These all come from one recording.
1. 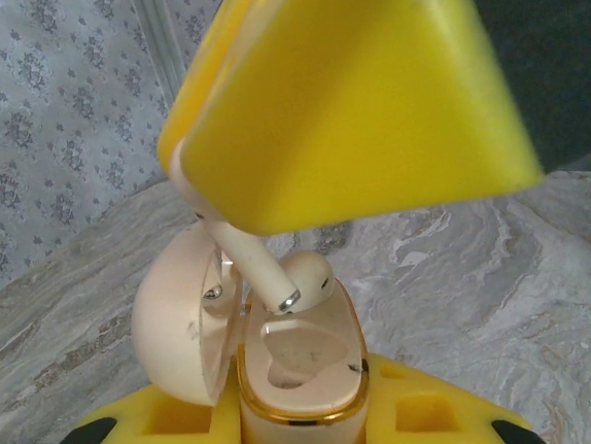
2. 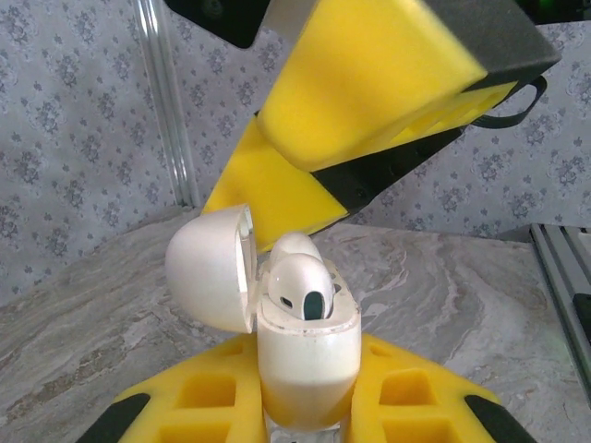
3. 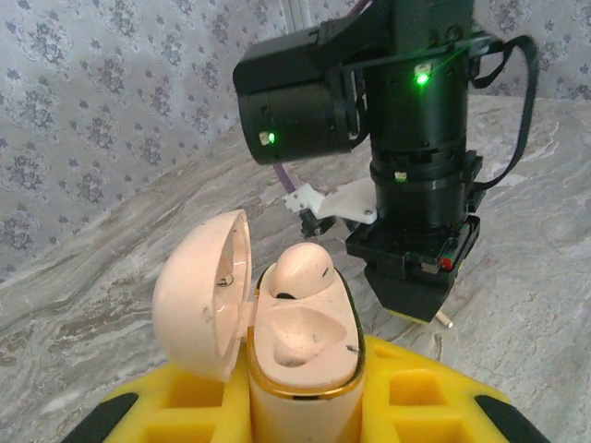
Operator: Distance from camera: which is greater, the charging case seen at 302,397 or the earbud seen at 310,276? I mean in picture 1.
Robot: The earbud is the more distant one.
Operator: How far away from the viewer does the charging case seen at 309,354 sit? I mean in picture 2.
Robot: Roughly 6.1 cm from the viewpoint.
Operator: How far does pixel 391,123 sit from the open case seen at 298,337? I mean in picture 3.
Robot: ~15.8 cm
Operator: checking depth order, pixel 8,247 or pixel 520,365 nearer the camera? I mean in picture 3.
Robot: That's pixel 520,365.
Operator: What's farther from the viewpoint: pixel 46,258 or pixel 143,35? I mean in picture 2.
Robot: I'd go with pixel 143,35.
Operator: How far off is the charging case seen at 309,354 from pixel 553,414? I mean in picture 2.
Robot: I'd say 36.2 cm.
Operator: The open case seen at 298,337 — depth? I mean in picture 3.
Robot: 7.2 cm from the camera.
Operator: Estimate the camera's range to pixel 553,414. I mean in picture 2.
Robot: About 31.1 cm.
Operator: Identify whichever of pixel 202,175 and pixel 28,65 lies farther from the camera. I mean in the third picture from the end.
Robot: Probably pixel 28,65.
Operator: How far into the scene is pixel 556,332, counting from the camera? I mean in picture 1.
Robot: It's roughly 33.2 cm from the lens.
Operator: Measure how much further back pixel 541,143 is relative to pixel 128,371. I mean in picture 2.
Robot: About 19.3 cm further away.
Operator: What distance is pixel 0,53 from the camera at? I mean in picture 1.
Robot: I'd estimate 53.6 cm.
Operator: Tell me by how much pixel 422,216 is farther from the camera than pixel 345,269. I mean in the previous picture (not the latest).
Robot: It's 16.2 cm farther away.
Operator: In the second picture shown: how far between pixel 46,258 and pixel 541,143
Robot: Looks like 82.5 cm.
